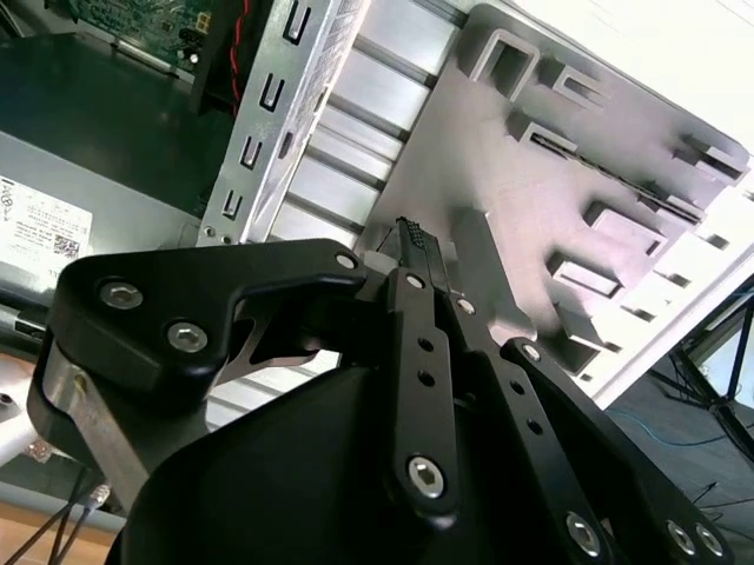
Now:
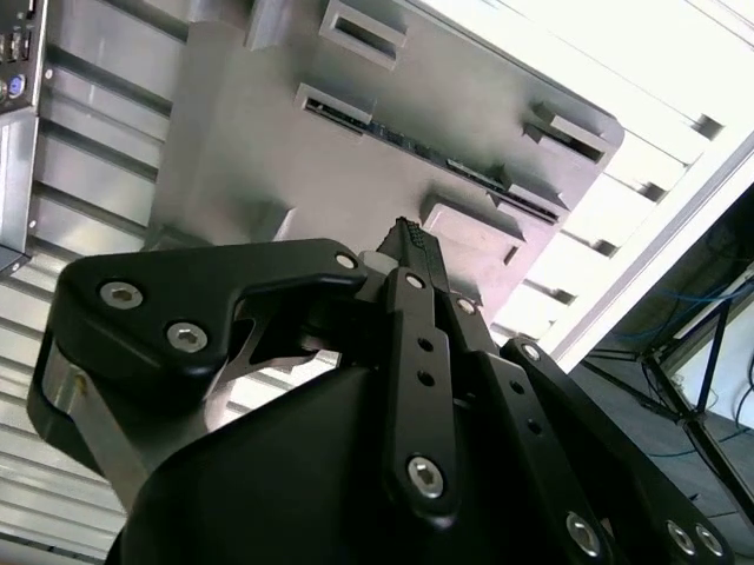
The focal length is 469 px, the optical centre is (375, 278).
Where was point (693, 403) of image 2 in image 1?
[721, 390]
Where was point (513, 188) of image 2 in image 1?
[670, 198]
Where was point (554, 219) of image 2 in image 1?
[697, 220]
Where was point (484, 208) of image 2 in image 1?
[635, 212]
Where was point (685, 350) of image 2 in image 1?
[711, 342]
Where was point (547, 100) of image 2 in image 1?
[695, 133]
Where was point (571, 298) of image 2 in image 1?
[686, 282]
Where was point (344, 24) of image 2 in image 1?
[570, 82]
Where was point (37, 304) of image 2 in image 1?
hidden
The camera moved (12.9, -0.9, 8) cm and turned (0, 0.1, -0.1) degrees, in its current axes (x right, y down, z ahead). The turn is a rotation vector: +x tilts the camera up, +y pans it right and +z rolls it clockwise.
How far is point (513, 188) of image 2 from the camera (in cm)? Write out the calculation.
Match in image 1: (670, 198)
Lens distortion: small
With the camera's turn undone = (670, 198) rotated by (0, -0.1, 0.1) degrees = (669, 199)
Shift in x = 669 - 513 = 156 px
Pixels from centre = 669 - 375 = 294 px
Depth = (focal length * move right - pixels from centre * move ahead) / shift = (469 * 12.9 - 294 * 8) / 156 = (6050.1 - 2352) / 156 = 3698.1 / 156 = 23.7 cm
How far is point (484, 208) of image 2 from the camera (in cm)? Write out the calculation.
Match in image 1: (635, 212)
Lens distortion: small
With the camera's turn undone = (635, 212) rotated by (0, -0.1, 0.1) degrees = (634, 213)
Shift in x = 634 - 484 = 150 px
Pixels from centre = 634 - 375 = 259 px
Depth = (focal length * move right - pixels from centre * move ahead) / shift = (469 * 12.9 - 259 * 8) / 150 = (6050.1 - 2072) / 150 = 3978.1 / 150 = 26.5 cm
